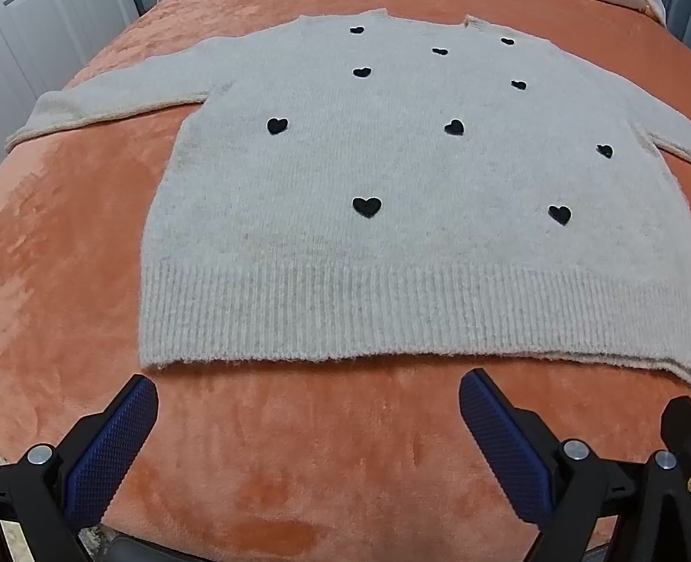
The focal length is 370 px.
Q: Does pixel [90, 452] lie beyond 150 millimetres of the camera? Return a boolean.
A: False
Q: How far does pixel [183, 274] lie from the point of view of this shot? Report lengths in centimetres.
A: Roughly 23.4 centimetres.
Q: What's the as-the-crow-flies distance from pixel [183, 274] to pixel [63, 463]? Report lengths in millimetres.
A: My estimate is 188 millimetres.
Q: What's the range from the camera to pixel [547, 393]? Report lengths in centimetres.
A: Somewhere near 19.3 centimetres.
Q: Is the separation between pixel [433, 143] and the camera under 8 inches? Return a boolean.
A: False
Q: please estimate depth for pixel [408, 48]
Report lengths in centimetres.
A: Somewhere near 40.2 centimetres.
